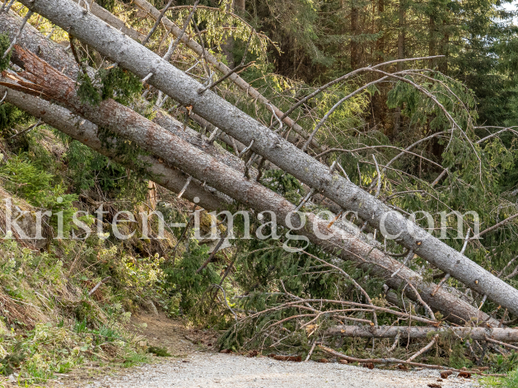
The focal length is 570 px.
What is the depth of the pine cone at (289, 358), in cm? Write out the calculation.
Edges: (272, 357), (301, 358)
Physical size ≈ 29.4 cm
Size in the image = √((301 - 272)² + (358 - 357)²) = 29 px
Depth = focal length · physical size / size in the image = 570 · 29.4 / 29 = 577.9 cm
